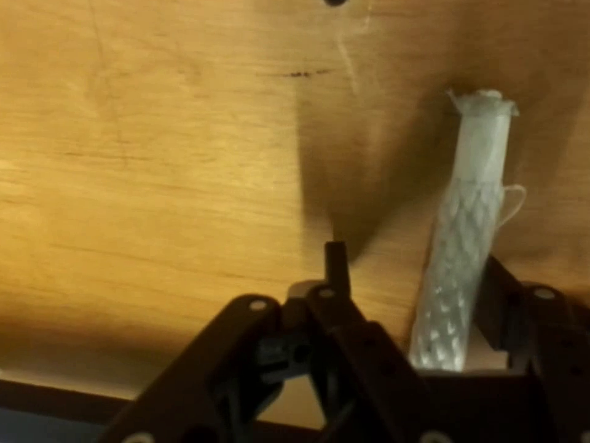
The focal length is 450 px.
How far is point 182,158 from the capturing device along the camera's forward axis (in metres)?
0.17

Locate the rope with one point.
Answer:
(463, 227)

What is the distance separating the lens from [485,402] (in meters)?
0.09

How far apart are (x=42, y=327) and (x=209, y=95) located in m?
0.17

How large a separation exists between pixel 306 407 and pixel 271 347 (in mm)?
131

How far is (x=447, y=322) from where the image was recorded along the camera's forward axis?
14.5 centimetres

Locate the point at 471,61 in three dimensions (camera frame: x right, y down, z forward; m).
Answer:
(0.052, -0.047, 0.130)

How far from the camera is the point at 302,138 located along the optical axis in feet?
0.51

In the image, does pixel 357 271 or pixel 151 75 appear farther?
pixel 357 271

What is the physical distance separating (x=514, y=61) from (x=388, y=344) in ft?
0.30

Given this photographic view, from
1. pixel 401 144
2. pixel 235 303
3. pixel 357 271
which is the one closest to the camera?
pixel 235 303

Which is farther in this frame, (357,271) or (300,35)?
(357,271)

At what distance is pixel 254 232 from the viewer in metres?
0.18

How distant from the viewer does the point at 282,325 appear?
0.12 meters

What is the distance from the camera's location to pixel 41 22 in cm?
16.0

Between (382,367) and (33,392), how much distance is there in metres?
0.17

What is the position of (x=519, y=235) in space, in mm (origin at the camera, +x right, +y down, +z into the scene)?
(79, 5, 154)

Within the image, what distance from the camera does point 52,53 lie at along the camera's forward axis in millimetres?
164
